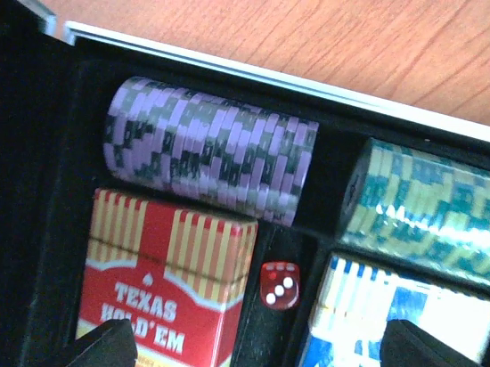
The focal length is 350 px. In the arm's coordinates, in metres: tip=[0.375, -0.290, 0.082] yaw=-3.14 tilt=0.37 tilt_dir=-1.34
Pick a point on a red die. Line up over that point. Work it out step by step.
Red die: pixel (280, 275)
Going straight down, the gripper lands at: (268, 291)
Gap right in the picture ≈ 0.005 m
Gap up in the picture ≈ 0.007 m
Picture right, in the arm's axes = (cos(yaw), sin(yaw)) = (cos(-3.14), sin(-3.14)) = (-1.000, -0.002)
Picture up, in the arm's axes = (-sin(yaw), cos(yaw)) = (0.002, -1.000)
Move = gap right · picture right + gap up · picture up = 0.005 · (-1.000, -0.002) + 0.007 · (0.002, -1.000) = (-0.005, -0.007) m
Target = tip + move = (0.375, -0.290) + (-0.005, -0.007) = (0.370, -0.297) m
Length of the move = √((-0.005)² + (-0.007)²) = 0.009 m
Lined up before the move (within 0.02 m)? 0.009 < 0.02, so yes
